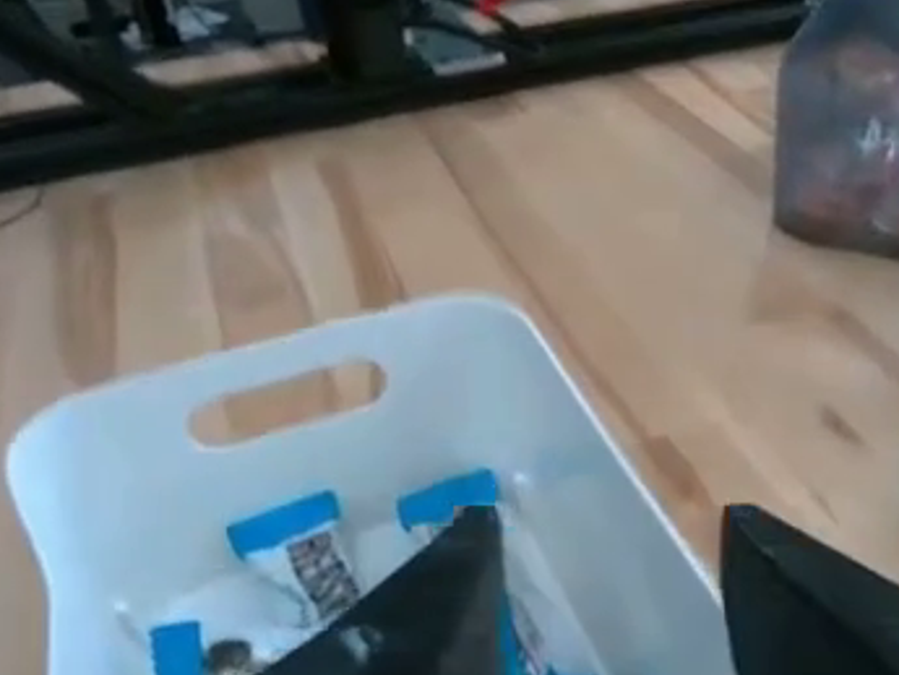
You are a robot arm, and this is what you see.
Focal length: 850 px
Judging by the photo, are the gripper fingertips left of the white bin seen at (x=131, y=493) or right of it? right
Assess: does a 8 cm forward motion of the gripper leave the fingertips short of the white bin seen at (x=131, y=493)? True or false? true
